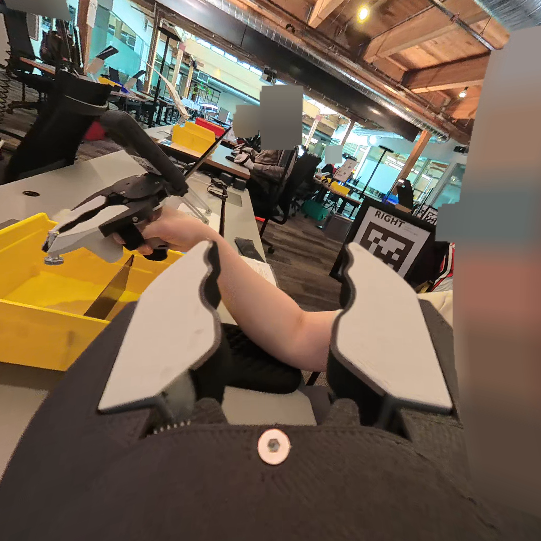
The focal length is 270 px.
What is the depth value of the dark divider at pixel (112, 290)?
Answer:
0.426m
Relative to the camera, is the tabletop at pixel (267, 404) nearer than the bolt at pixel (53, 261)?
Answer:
no
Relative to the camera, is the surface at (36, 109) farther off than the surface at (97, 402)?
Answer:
yes
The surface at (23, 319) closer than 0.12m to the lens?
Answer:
no
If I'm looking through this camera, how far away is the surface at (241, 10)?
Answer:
4.486m
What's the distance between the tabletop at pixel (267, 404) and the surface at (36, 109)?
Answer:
5.585m
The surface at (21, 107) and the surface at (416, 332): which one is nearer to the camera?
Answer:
the surface at (416, 332)
